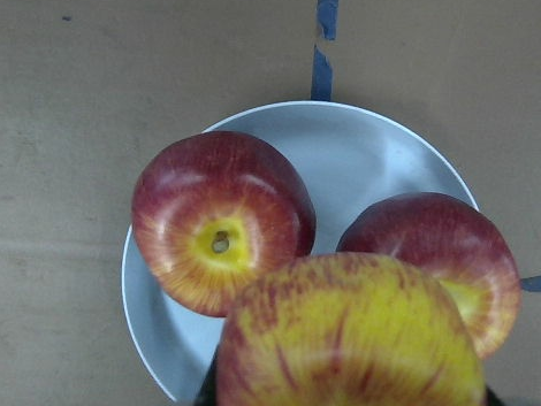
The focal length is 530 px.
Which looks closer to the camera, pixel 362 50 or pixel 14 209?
pixel 362 50

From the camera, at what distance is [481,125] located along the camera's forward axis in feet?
0.853

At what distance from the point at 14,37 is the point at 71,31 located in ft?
0.094

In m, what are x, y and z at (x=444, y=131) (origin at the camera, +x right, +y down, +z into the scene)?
(0.087, -0.036, 0.261)

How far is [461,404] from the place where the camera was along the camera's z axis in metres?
0.109

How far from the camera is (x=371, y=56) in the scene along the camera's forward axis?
0.255m

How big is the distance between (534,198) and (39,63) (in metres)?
0.256

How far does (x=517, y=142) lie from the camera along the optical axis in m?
0.261

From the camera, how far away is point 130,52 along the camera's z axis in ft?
0.855

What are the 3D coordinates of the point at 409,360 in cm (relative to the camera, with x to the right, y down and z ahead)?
(2.8, 3.2, 10.8)

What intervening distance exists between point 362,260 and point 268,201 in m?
0.080

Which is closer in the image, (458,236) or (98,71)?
(458,236)

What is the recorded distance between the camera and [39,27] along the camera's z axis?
260 mm

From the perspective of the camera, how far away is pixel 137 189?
8.59 inches

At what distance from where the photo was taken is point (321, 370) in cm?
10.9

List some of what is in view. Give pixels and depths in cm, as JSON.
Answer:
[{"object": "apple", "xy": [351, 361], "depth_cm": 10.8}]

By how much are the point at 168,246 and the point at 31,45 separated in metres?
0.133

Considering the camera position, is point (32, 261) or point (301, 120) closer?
point (301, 120)
